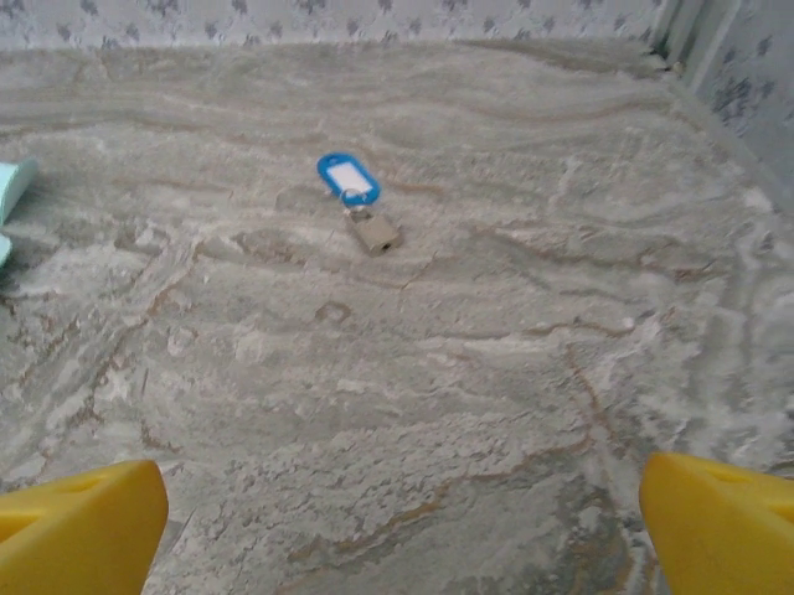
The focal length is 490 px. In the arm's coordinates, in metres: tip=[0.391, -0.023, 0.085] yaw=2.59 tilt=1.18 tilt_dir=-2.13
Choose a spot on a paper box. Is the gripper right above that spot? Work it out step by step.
Paper box: at (10, 192)
Where the gripper would land: (401, 570)
Offset right in the picture ≈ -0.187 m
Offset up in the picture ≈ 0.161 m
Picture right, in the arm's axes = (cos(yaw), sin(yaw)) = (cos(2.59), sin(2.59)) = (-0.852, 0.524)
Picture up, in the arm's axes = (-sin(yaw), cos(yaw)) = (-0.524, -0.852)
Move = offset right × picture right + offset up × picture up = -0.187 × (-0.852, 0.524) + 0.161 × (-0.524, -0.852) = (0.075, -0.235) m
Goal = tip + move = (0.391, -0.023) + (0.075, -0.235) = (0.466, -0.258) m
Length of the move = √(0.075² + (-0.235)²) = 0.247 m
Lined up (within 0.02 m)? 0.247 ≥ 0.02, so no
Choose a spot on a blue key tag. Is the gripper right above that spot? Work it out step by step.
Blue key tag: at (349, 181)
Where the gripper would land: (401, 570)
Offset right in the picture ≈ -0.024 m
Offset up in the picture ≈ 0.182 m
Picture right, in the arm's axes = (cos(yaw), sin(yaw)) = (cos(2.59), sin(2.59)) = (-0.852, 0.524)
Picture up, in the arm's axes = (-sin(yaw), cos(yaw)) = (-0.524, -0.852)
Move = offset right × picture right + offset up × picture up = -0.024 × (-0.852, 0.524) + 0.182 × (-0.524, -0.852) = (-0.075, -0.168) m
Goal = tip + move = (0.391, -0.023) + (-0.075, -0.168) = (0.316, -0.191) m
Length of the move = √((-0.075)² + (-0.168)²) = 0.184 m
Lined up (within 0.02 m)? 0.184 ≥ 0.02, so no
